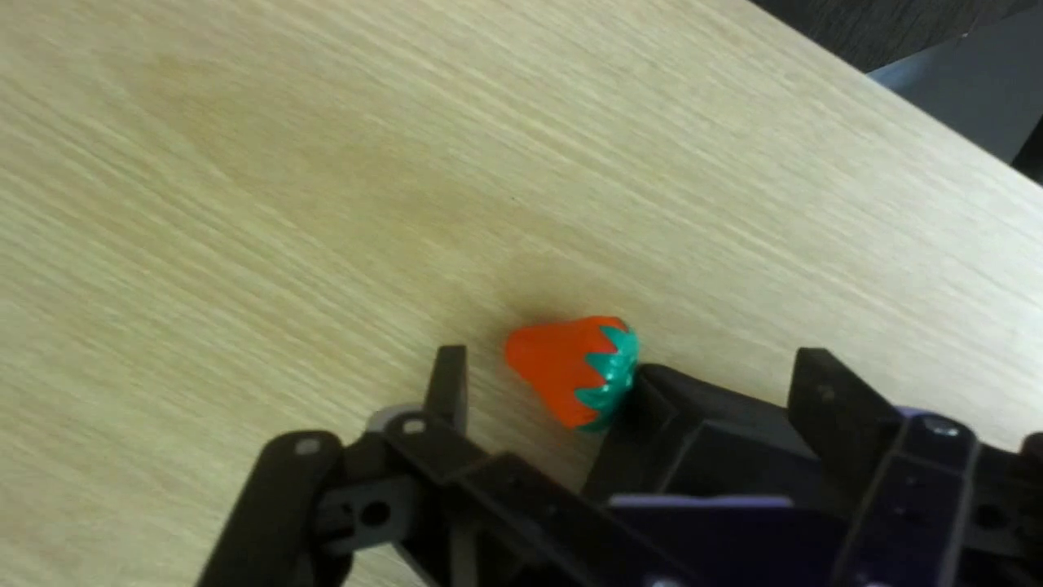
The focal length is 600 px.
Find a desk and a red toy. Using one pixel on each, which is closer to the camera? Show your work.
Desk: pixel (244, 204), depth ≈ 23.7 cm
Red toy: pixel (559, 368), depth ≈ 21.3 cm
Compare the depths: 21.3 < 23.7
Answer: red toy
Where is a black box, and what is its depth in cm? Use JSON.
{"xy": [644, 431], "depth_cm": 20.6}
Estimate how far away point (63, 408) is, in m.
0.246
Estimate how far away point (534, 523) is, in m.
0.083
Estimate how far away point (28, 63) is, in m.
0.226
